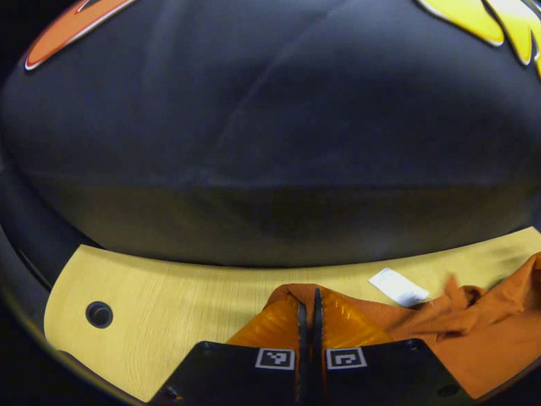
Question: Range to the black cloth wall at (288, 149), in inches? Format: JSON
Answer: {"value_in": 6.6}

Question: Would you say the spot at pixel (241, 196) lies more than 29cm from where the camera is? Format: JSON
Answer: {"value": false}

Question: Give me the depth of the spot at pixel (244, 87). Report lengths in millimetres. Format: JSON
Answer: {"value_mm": 137}

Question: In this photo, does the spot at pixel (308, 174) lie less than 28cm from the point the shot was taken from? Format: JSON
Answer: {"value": true}

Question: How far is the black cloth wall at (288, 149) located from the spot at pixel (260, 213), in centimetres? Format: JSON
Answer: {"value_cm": 7.5}

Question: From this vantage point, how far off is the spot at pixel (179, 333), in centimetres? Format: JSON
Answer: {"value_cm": 25.7}

